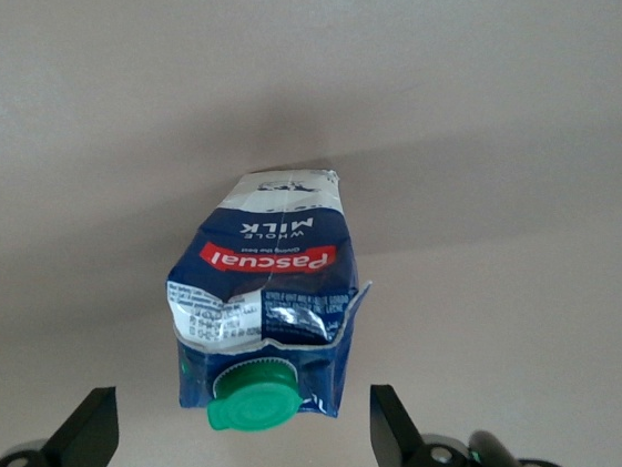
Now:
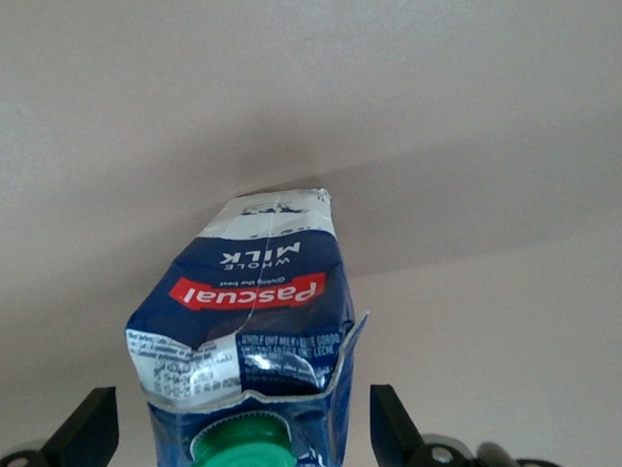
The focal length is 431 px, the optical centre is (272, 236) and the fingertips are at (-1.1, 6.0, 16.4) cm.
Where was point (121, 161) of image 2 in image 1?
[143, 131]
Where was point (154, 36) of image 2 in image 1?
[183, 13]
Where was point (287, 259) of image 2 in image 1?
[301, 232]
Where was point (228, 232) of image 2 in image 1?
[247, 205]
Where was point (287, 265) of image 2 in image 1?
[301, 237]
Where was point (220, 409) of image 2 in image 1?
[244, 352]
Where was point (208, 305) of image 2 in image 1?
[232, 267]
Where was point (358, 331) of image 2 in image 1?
[362, 297]
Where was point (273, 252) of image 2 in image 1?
[288, 225]
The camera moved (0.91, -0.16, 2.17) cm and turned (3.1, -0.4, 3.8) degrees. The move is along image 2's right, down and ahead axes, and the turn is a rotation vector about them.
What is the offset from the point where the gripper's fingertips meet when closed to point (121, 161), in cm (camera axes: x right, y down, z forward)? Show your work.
Match in image 1: (143, 131)
Lens distortion: small
Corrected for the turn = (143, 131) rotated by (-3.1, 0.4, -3.8) degrees = (142, 164)
Disparity in x = 142 - 121 = 21 px
Pixels from centre = 142 - 272 = -130 px
Depth = (focal length * move right - pixels from centre * move ahead) / disparity = (431 * 0.91 - (-130) * 2.17) / 21 = (392.21 - (-282.1)) / 21 = 674.31 / 21 = 32.1 cm
Right of the camera = (x - centre x) * depth / focal length = (121 - 272) * 32.1 / 431 = -11.2 cm
Down from the camera = (y - centre y) * depth / focal length = (161 - 236) * 32.1 / 431 = -5.6 cm
From the fingertips = (right, down, depth) - fingertips = (-11.2, -5.6, 32.1) - (-1.1, 6.0, 16.4) = (-10.1, -11.6, 15.7) cm
Would the fingertips close on that exact spot? no
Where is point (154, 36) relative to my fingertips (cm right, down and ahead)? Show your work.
Match in image 1: (183, 13)
Lens distortion: small
Corrected for the turn = (183, 13) rotated by (-3.1, 0.4, -3.8) degrees = (175, 48)
Disparity in x = 175 - 154 = 21 px
Pixels from centre = 175 - 272 = -97 px
Depth = (focal length * move right - pixels from centre * move ahead) / disparity = (431 * 0.91 - (-97) * 2.17) / 21 = (392.21 - (-210.49)) / 21 = 602.7 / 21 = 28.7 cm
Right of the camera ≈ -7.9 cm
Down from the camera ≈ -13.5 cm
From the fingertips = (right, down, depth) - fingertips = (-7.9, -13.5, 28.7) - (-1.1, 6.0, 16.4) = (-6.8, -19.5, 12.3) cm
Would the fingertips close on that exact spot? no
